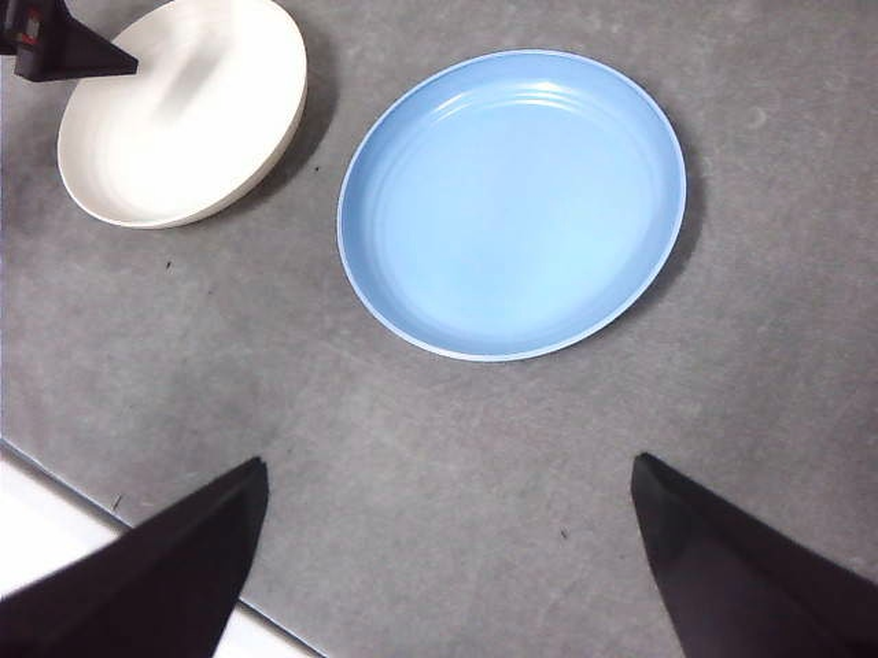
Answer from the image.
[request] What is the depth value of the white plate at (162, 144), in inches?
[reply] About 18.0 inches.
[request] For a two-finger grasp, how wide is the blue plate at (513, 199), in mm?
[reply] It measures about 198 millimetres.
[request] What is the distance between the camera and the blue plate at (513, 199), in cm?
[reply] Somewhere near 37.3 centimetres.
